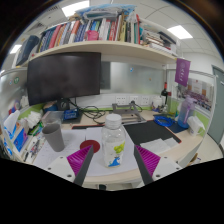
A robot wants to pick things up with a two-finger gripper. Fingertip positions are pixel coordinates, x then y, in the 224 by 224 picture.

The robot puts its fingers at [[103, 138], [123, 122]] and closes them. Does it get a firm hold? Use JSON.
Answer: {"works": true}

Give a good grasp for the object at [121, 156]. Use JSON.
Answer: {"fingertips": [[97, 125], [128, 134]]}

